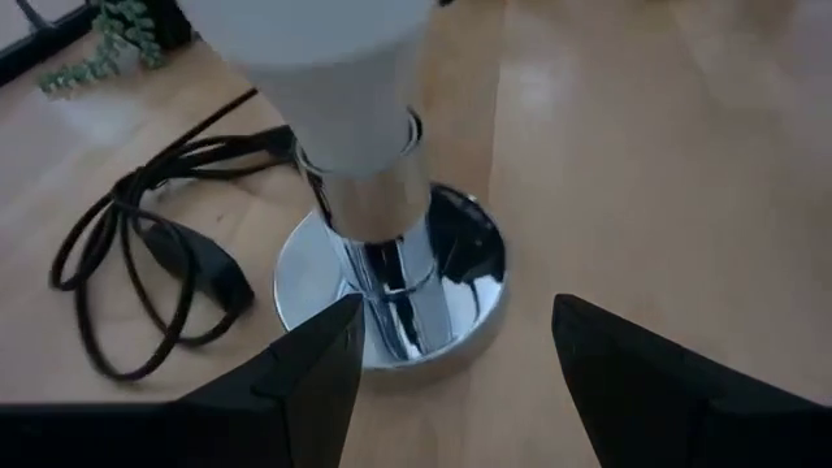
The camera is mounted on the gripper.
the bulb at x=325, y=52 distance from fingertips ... 6.8cm.
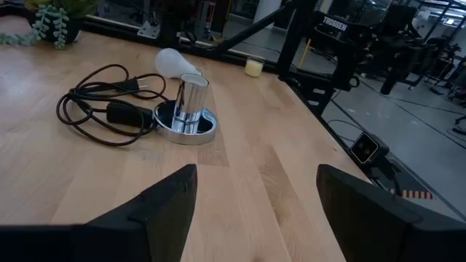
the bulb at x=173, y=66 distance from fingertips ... 43.4cm.
